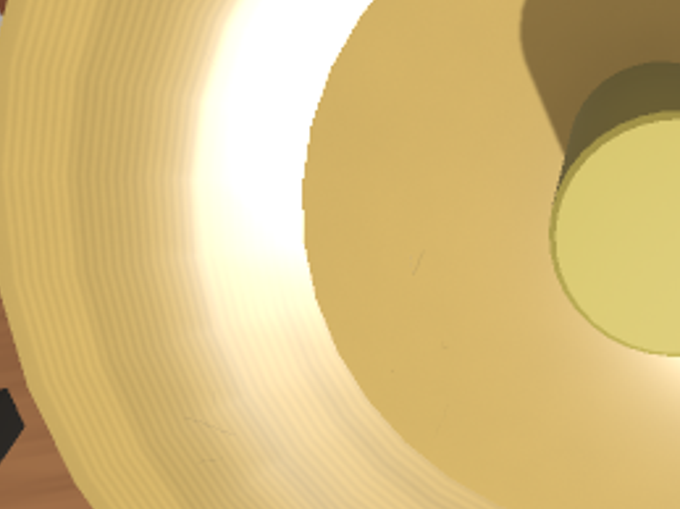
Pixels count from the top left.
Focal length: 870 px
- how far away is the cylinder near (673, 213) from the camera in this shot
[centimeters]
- approximately 12.1 cm
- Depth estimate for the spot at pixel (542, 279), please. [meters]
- approximately 0.190 m
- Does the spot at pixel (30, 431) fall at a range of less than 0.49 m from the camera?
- yes
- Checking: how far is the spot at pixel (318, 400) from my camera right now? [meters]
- approximately 0.213 m
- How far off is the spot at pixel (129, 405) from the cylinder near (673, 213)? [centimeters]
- approximately 13.3 cm
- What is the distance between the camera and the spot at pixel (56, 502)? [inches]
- approximately 9.9 in
